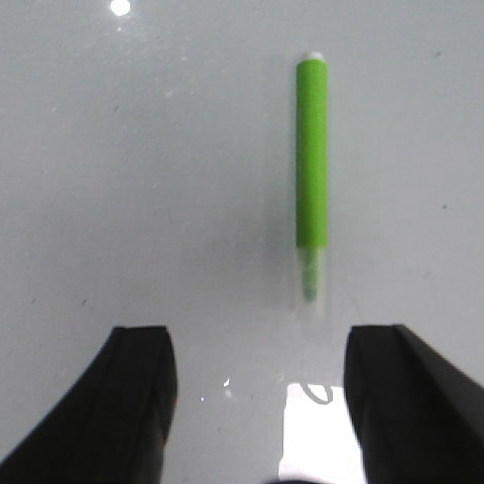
What's the grasp width for the green marker at (312, 167)? Answer: 0.7 in.
i need the depth for the green marker at (312, 167) Answer: 10.2 in.
I need the length of the green marker at (312, 167). Answer: 5.2 in.
